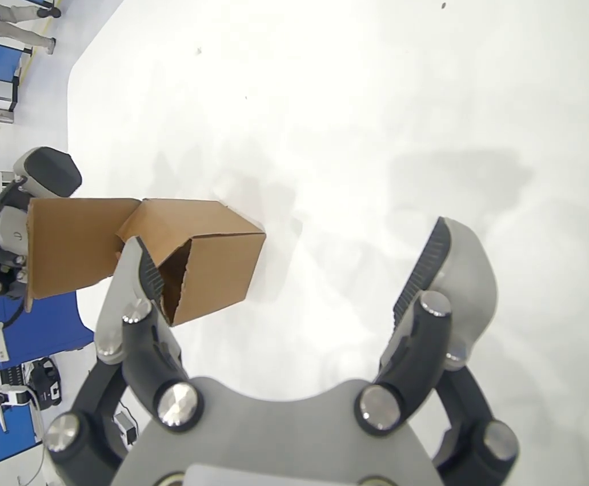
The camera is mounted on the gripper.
### Can you tell how far the spot at [27, 116] is from the camera?
a: 45.2 centimeters b: 90.4 centimeters c: 180.8 centimeters d: 361.6 centimeters
d: 361.6 centimeters

### The spot at [27, 116] to the spot at [385, 382], how far?
a: 1134.6 centimeters b: 577.8 centimeters
b: 577.8 centimeters

### What's the range from the camera to the spot at [473, 179]?
a: 16.0 centimeters b: 9.4 centimeters
a: 16.0 centimeters

### i need the depth for the spot at [275, 337]
a: 25.8 centimeters b: 15.7 centimeters
a: 25.8 centimeters

### Could you estimate how far the spot at [448, 240] is from the camera?
a: 5.2 centimeters b: 8.5 centimeters
b: 8.5 centimeters

### Who's closer to the camera, the spot at [62, 234] or the spot at [385, 382]?
a: the spot at [385, 382] b: the spot at [62, 234]
a: the spot at [385, 382]

### Using depth, how far is the spot at [275, 337] from the spot at [62, 234]?
a: 33.4 centimeters b: 19.6 centimeters c: 56.8 centimeters d: 96.6 centimeters
b: 19.6 centimeters

